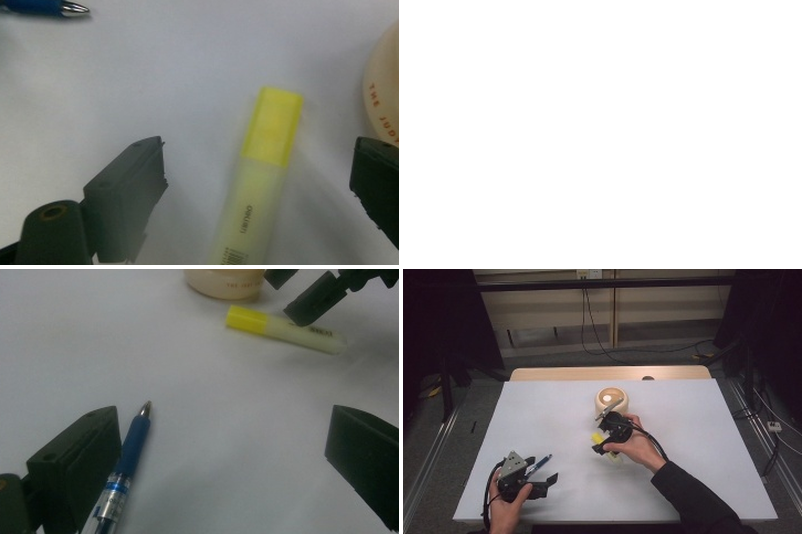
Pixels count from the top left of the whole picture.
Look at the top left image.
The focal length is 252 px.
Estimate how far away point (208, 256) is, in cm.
12.5
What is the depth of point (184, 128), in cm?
14.4
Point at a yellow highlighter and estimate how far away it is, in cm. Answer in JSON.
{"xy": [261, 168], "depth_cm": 12.0}
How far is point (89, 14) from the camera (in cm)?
17.1
